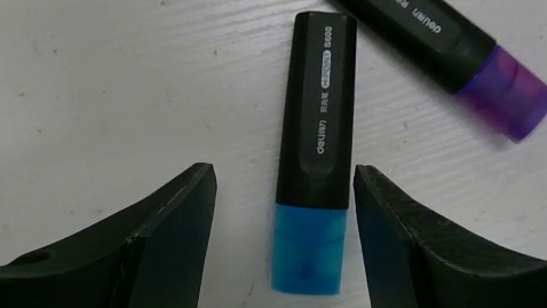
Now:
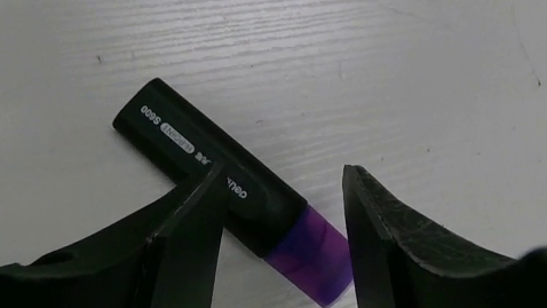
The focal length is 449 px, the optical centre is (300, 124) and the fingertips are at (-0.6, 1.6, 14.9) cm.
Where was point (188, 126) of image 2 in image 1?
out of view
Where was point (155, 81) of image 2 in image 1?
out of view
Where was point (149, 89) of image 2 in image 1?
out of view
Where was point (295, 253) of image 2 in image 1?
[482, 94]
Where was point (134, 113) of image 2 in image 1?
out of view
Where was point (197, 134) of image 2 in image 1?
out of view
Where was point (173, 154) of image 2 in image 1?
out of view
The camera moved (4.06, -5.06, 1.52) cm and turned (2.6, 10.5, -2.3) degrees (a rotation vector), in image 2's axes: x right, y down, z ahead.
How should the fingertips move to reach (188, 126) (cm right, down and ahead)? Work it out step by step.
Same point in image 1: out of view, so can't triangulate
Depth ≈ 15.9 cm
Right of the camera = (x - centre x) * depth / focal length = (188 - 300) * 15.9 / 449 = -4.0 cm
Down from the camera = (y - centre y) * depth / focal length = (126 - 124) * 15.9 / 449 = 0.1 cm
Offset = (right, down, depth) - fingertips = (-4.0, 0.1, 15.9) - (-0.6, 1.6, 14.9) = (-3.4, -1.5, 1.0) cm
Would closing now pinch that exact spot? no
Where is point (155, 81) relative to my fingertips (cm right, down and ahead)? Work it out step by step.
Same point in image 1: out of view, so can't triangulate
Depth ≈ 16.0 cm
Right of the camera = (x - centre x) * depth / focal length = (155 - 300) * 16.0 / 449 = -5.2 cm
Down from the camera = (y - centre y) * depth / focal length = (81 - 124) * 16.0 / 449 = -1.5 cm
Offset = (right, down, depth) - fingertips = (-5.2, -1.5, 16.0) - (-0.6, 1.6, 14.9) = (-4.6, -3.1, 1.1) cm
Would closing now pinch that exact spot? no
